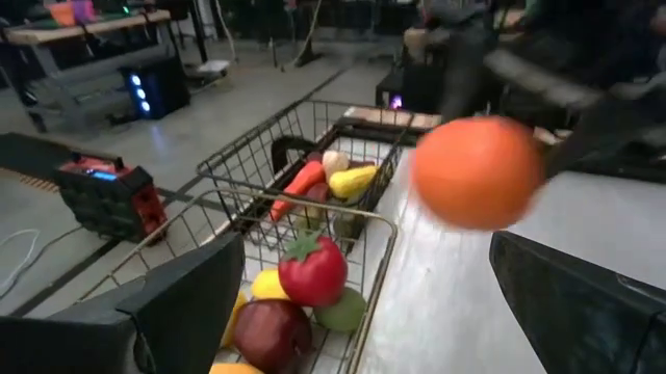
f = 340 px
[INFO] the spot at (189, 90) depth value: 404.1 cm
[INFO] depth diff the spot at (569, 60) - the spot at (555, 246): -23.8 cm
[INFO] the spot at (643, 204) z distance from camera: 52.0 cm
